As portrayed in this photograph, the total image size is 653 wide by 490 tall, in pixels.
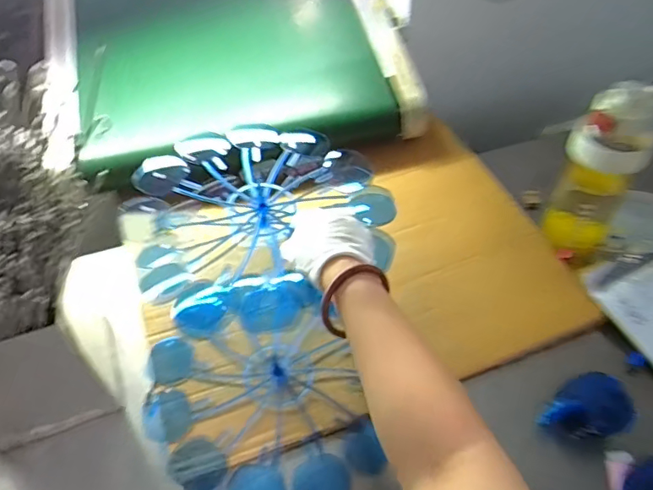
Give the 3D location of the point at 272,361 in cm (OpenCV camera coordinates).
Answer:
(-6.8, 14.5, 65.4)

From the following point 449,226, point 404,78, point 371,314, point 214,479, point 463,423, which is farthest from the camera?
point 404,78

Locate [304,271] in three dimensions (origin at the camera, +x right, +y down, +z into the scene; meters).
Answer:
(-0.022, 0.027, 0.535)

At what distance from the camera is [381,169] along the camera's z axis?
2.895 ft

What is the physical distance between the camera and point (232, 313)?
2.171 feet

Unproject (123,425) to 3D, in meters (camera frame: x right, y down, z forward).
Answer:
(-0.247, 0.220, 0.635)

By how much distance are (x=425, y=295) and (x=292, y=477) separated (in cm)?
30.1

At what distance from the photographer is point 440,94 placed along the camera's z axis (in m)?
1.195

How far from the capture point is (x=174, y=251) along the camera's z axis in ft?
2.159

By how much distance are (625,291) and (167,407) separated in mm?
613

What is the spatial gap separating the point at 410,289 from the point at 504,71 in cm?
64.0

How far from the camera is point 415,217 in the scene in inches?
32.29

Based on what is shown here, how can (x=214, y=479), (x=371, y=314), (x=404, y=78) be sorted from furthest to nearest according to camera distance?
(x=404, y=78), (x=214, y=479), (x=371, y=314)

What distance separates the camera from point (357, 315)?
0.468 metres

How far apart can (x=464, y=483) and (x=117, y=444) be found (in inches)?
17.51

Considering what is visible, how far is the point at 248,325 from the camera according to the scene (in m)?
0.671

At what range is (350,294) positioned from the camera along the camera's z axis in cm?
48.2

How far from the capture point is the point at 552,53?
42.76 inches

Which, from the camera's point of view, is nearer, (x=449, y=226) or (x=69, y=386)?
(x=69, y=386)

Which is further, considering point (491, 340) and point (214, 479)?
point (491, 340)

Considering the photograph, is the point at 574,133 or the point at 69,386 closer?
the point at 69,386

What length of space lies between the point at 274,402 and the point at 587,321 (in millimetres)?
412

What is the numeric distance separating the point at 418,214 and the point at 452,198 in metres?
0.057
